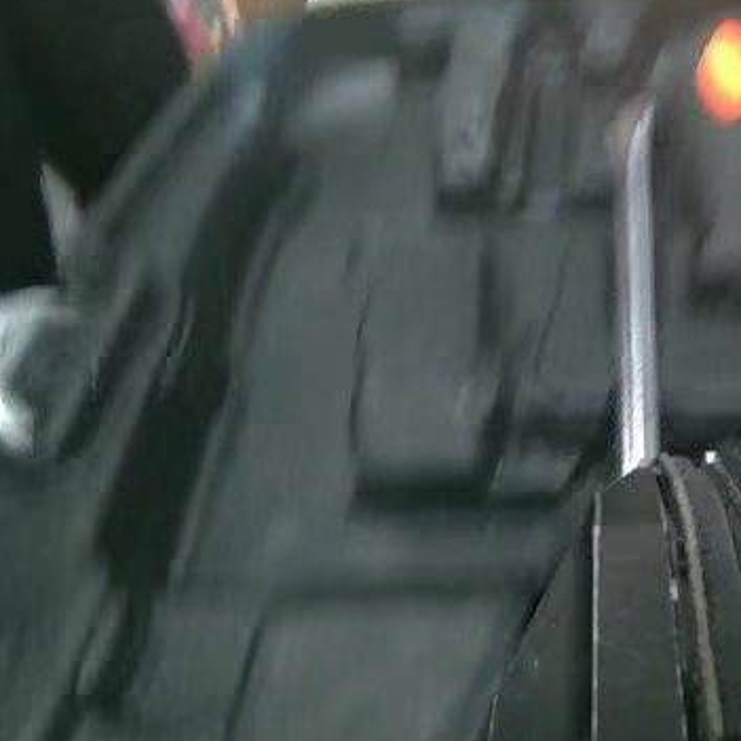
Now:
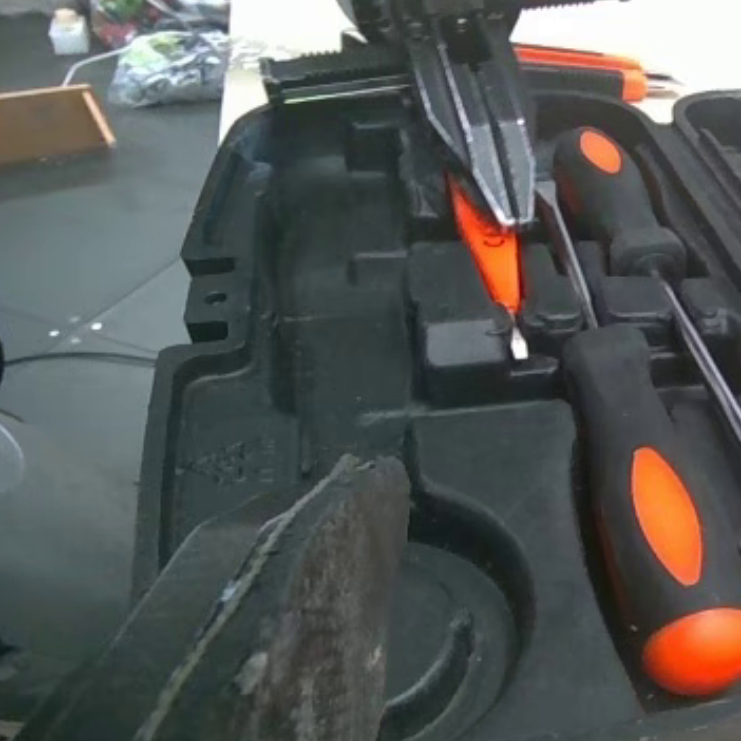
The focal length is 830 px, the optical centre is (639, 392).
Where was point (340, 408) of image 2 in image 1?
[246, 511]
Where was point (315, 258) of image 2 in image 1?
[307, 240]
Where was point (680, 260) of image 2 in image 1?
out of view
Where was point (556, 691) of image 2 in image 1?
out of view
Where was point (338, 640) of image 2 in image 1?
on the gripper
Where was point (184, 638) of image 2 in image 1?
on the gripper
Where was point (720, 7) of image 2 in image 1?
out of view
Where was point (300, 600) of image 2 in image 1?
on the gripper
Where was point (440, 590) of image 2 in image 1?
out of view
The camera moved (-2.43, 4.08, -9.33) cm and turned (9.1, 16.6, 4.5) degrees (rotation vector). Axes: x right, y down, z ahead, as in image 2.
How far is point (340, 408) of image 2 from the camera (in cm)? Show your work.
Same point in image 1: (246, 511)
Lens distortion: small
Corrected for the turn = (246, 511) rotated by (-9.1, -16.6, -4.5) degrees = (-115, 744)
Shift in x = -115 − 340 = -455 px
Pixels from centre = -115 − 639 = -754 px
Depth = (focal length × move right − pixels from centre × move ahead) ÷ shift = (830 × (-2.43) − (-754) × (-9.33)) ÷ (-455) = (-2016.9 − 7034.82) ÷ (-455) = -9051.72 ÷ (-455) = 19.9 cm
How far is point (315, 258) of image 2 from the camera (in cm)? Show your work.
Same point in image 1: (307, 240)
Lens distortion: small
Corrected for the turn = (307, 240) rotated by (-9.1, -16.6, -4.5) degrees = (-19, 400)
Shift in x = -19 − 315 = -334 px
Pixels from centre = -19 − 639 = -658 px
Depth = (focal length × move right − pixels from centre × move ahead) ÷ shift = (830 × (-2.43) − (-658) × (-9.33)) ÷ (-334) = (-2016.9 − 6139.14) ÷ (-334) = -8156.04 ÷ (-334) = 24.4 cm
